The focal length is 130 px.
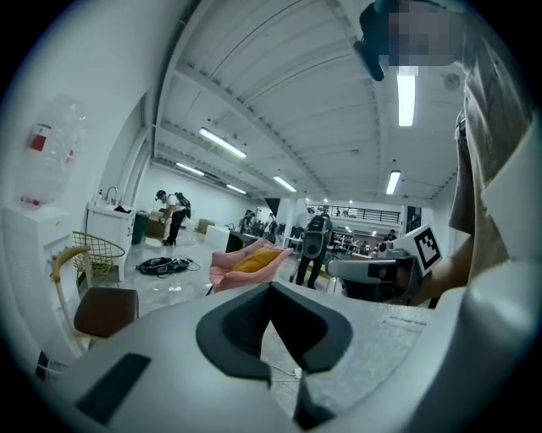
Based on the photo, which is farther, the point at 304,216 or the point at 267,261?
the point at 304,216

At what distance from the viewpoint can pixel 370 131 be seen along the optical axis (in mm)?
1707

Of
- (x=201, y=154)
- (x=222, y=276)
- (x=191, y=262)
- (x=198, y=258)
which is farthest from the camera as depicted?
(x=201, y=154)

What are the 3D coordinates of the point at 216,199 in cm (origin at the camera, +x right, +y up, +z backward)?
(-261.7, 91.9, -583.0)

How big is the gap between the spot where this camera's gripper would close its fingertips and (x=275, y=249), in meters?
1.282

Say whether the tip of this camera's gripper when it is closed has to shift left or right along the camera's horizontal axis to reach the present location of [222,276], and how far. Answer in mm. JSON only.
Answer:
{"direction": "left", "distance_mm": 510}

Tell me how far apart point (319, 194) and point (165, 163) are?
6.549 meters

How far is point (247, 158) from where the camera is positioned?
12.751 feet

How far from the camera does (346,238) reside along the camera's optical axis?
4935 millimetres

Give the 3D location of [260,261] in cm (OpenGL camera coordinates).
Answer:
(-10.6, -42.8, -122.5)

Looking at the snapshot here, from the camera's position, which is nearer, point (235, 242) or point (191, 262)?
point (191, 262)

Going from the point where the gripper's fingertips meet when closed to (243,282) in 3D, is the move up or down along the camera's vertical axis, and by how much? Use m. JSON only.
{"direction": "down", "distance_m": 0.492}

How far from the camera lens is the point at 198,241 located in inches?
161.10

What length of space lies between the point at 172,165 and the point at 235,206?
3.471m

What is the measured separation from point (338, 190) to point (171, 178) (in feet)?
22.389

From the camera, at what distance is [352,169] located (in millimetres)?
3020

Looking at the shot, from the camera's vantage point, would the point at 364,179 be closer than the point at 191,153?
Yes

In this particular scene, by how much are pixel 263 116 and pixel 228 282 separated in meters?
2.715

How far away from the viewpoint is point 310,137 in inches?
93.91

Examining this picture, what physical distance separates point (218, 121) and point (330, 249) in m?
5.292

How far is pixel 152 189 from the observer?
405.7cm

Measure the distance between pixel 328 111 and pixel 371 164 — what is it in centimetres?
181.5

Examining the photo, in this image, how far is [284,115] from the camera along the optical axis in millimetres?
1964

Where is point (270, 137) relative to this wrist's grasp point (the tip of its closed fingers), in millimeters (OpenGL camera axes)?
(-22, 1745, -2309)

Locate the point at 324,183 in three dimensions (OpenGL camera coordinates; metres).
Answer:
(1.936, 1.250, -4.376)

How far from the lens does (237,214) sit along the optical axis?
6.347m

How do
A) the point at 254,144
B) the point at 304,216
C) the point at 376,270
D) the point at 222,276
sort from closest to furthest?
the point at 376,270 < the point at 222,276 < the point at 254,144 < the point at 304,216
